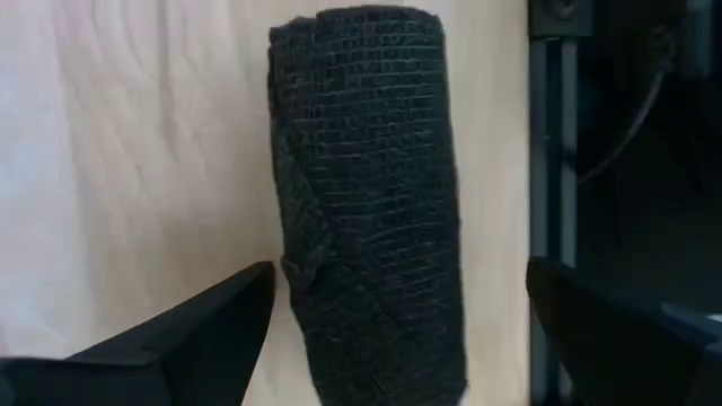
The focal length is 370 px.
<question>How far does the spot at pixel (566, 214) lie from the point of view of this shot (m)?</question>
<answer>0.139 metres.</answer>
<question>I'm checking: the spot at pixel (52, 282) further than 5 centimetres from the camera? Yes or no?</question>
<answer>Yes.</answer>
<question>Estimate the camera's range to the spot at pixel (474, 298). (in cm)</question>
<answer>13.0 centimetres.</answer>
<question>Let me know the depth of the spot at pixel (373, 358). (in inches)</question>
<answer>3.4 inches.</answer>
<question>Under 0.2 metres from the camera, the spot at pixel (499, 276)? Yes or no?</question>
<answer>Yes.</answer>
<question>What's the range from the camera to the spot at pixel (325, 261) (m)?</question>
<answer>0.084 metres.</answer>
